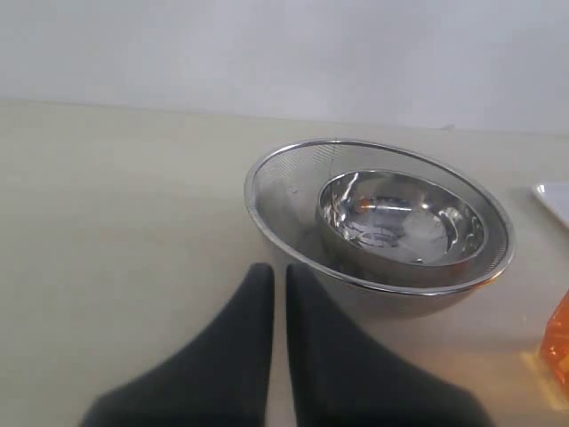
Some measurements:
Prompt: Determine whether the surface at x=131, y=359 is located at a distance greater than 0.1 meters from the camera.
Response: Yes

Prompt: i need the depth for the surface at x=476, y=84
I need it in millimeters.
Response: 680 millimeters

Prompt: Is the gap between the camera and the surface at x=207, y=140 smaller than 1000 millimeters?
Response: Yes

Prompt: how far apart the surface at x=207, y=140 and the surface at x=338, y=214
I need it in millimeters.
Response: 323 millimeters

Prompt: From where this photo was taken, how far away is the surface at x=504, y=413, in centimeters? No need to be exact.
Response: 29 centimeters

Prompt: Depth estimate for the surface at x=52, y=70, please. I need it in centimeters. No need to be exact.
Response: 63 centimeters

